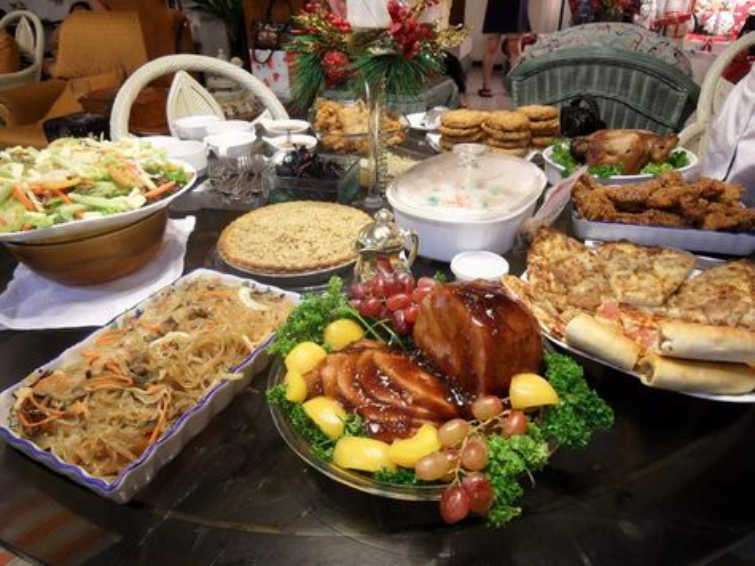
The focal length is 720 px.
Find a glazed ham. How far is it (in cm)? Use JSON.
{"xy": [384, 389], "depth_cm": 78.3}
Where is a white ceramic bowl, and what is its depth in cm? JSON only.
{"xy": [615, 179], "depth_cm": 134.3}
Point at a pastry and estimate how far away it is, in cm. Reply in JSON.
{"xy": [292, 238], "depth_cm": 117.8}
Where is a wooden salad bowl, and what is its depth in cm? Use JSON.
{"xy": [96, 252], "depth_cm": 105.1}
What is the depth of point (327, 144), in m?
1.55
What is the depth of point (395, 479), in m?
0.71
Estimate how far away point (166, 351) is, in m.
0.90
